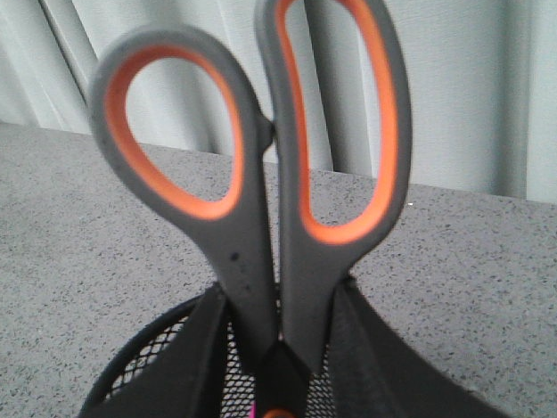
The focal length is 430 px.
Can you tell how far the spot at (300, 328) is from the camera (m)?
roughly 0.118 m
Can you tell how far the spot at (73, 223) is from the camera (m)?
roughly 0.398 m
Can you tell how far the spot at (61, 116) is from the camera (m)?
roughly 0.590 m
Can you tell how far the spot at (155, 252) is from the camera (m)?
roughly 0.337 m
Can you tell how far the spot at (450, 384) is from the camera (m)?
roughly 0.068 m
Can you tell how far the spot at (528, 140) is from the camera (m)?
roughly 0.297 m
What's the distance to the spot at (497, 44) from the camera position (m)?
roughly 0.289 m
